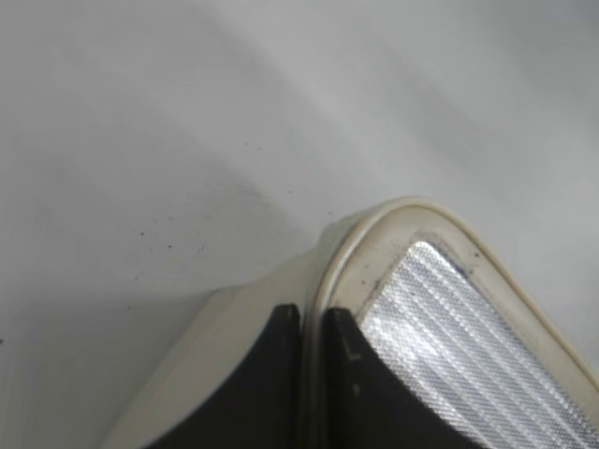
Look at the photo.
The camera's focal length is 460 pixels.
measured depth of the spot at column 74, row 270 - 226 millimeters.
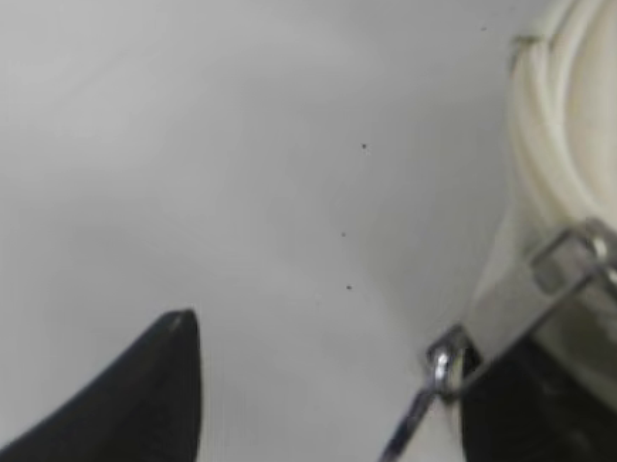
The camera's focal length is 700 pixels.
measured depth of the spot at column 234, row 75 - 301 millimeters.
